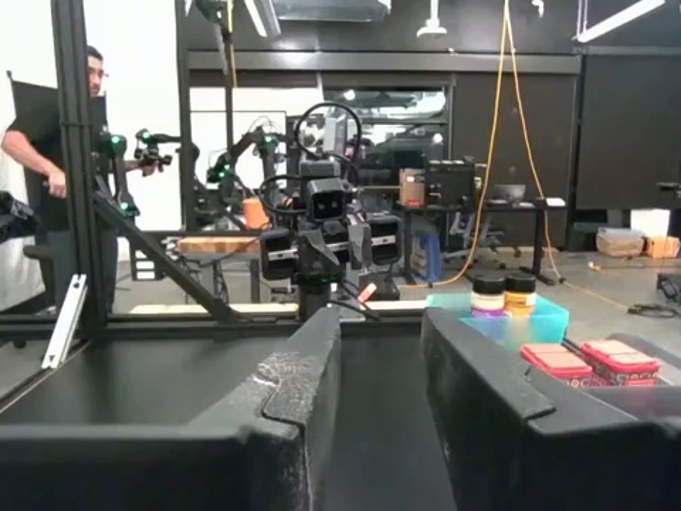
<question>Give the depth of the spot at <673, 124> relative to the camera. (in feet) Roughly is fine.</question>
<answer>14</answer>
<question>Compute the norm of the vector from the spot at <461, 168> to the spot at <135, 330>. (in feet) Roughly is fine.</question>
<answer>12</answer>
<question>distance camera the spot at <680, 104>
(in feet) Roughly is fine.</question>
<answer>14</answer>
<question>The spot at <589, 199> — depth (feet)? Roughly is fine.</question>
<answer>15</answer>
